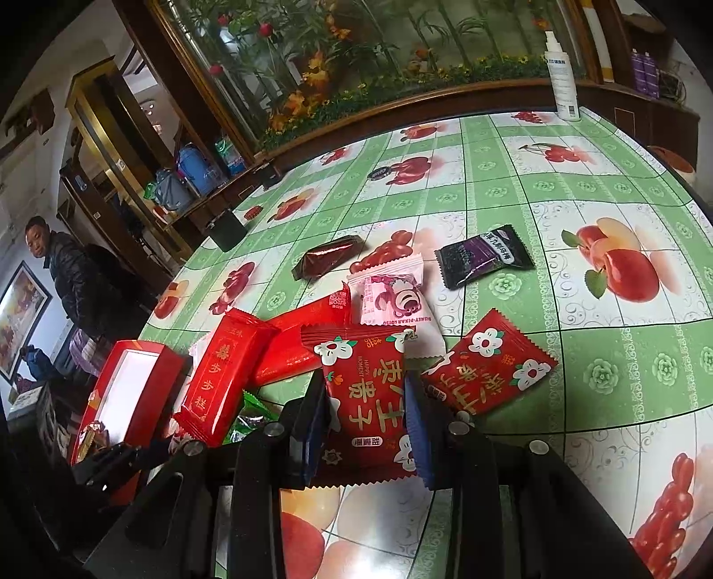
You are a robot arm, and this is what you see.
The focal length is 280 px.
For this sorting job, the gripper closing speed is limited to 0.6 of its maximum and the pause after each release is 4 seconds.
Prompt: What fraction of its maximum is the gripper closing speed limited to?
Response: The gripper closing speed is limited to 0.6 of its maximum.

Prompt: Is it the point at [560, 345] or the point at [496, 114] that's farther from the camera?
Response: the point at [496, 114]

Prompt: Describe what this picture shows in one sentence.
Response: A black two-fingered gripper holds a red wrapped snack over a table where several other colourful packets lie.

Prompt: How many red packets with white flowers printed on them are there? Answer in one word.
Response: Two

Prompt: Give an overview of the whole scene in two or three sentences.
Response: A gripper reaches over a table covered with a green and white fruit-patterned cloth, with wrapped snacks and an open red box on or near it. A white bottle stands at the far end in front of a large panel showing plants and flowers. A person in a dark jacket stands in the background on the left.

